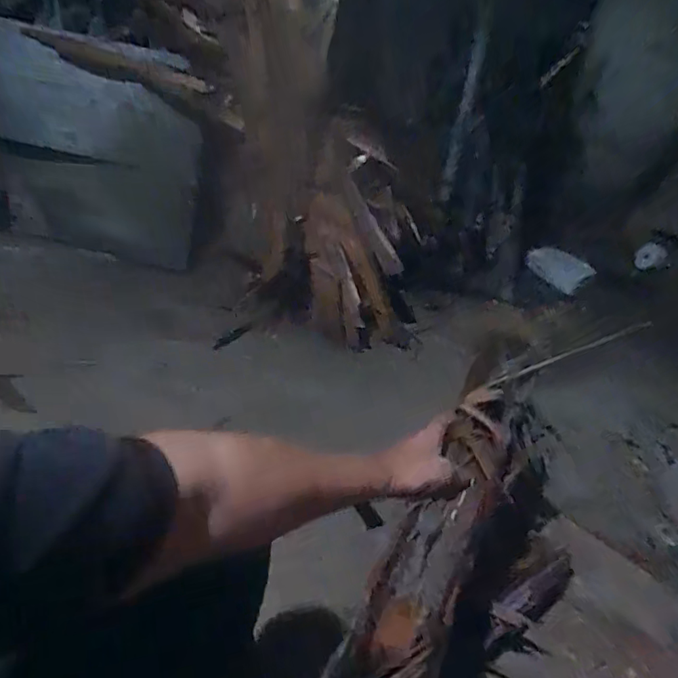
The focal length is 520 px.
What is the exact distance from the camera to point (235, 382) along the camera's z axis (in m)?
1.384

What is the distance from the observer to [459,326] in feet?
4.595

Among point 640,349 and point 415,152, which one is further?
point 640,349

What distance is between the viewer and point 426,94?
131.5 centimetres

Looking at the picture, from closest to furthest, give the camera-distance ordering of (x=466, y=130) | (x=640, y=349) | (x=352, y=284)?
(x=352, y=284) < (x=466, y=130) < (x=640, y=349)

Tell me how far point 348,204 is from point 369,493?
0.937 metres

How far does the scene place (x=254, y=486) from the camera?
13.96 inches

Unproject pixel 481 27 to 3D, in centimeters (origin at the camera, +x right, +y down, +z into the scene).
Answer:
(34.5, -75.4, 126.2)

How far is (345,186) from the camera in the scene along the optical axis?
4.106ft

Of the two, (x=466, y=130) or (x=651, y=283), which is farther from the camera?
(x=651, y=283)

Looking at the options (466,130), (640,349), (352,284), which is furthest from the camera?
(640,349)

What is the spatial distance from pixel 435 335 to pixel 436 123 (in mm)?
577

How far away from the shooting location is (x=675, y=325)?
1642 millimetres

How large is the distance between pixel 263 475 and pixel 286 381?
1.045 metres

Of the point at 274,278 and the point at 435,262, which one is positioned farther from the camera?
the point at 435,262

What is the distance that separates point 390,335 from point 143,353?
2.120 ft

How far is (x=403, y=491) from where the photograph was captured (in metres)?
0.484

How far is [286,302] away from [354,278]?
0.188 m

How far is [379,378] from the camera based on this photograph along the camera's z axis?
1.418 m

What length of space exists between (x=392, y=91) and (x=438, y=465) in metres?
1.018

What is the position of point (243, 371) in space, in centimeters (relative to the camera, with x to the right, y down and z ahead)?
(-25.5, 8.6, 137.0)

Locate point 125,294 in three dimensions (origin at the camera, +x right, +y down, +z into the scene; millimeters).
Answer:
(-592, -123, 1428)

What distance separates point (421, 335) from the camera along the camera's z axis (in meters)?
1.394
